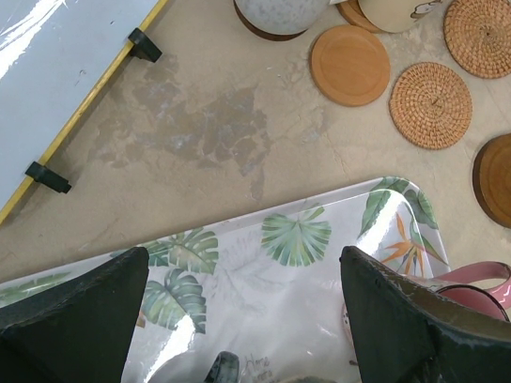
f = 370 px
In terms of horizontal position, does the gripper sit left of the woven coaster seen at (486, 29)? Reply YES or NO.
YES.
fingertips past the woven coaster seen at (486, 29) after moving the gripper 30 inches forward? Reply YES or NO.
YES.
